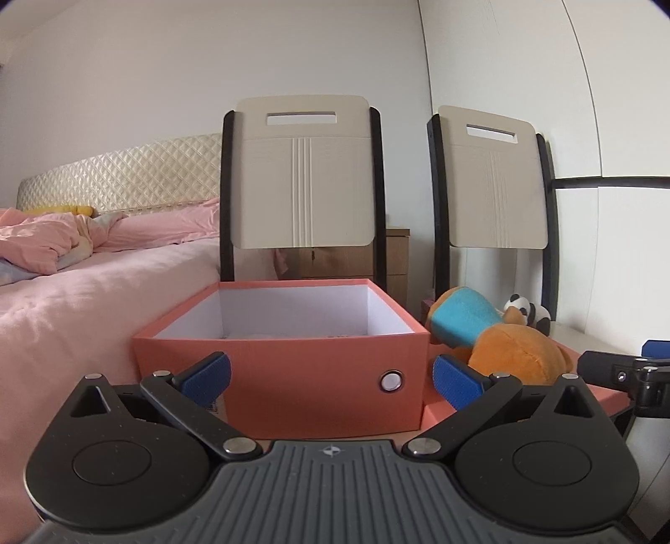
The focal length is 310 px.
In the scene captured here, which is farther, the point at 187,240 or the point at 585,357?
the point at 187,240

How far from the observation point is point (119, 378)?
0.808 ft

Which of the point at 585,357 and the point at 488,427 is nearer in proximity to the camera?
the point at 488,427

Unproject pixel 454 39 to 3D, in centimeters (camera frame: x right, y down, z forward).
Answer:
(55.0, -107.8, 101.2)

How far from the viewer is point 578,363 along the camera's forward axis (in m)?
0.257

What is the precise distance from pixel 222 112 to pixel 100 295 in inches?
54.50

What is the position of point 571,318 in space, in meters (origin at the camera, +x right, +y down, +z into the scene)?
(0.586, 0.094, 0.599)

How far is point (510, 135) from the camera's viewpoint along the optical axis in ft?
2.107

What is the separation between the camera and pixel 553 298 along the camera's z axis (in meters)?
0.655

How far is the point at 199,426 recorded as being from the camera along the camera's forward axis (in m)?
0.066

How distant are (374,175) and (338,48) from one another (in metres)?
1.222

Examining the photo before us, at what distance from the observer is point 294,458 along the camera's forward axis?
2.20 inches

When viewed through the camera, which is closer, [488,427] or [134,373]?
[488,427]

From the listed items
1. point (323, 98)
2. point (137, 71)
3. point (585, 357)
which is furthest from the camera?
point (137, 71)

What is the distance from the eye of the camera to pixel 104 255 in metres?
0.772

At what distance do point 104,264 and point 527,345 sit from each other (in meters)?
0.761

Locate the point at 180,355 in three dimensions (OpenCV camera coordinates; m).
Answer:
(-0.148, 0.073, 0.276)

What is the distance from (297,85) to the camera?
4.424 feet

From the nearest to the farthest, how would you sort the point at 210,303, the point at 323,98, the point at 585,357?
the point at 585,357 < the point at 210,303 < the point at 323,98

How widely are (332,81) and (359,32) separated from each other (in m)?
0.377

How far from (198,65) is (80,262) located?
1.250 meters

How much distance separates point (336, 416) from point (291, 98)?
622 mm

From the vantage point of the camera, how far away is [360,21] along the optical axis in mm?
1286
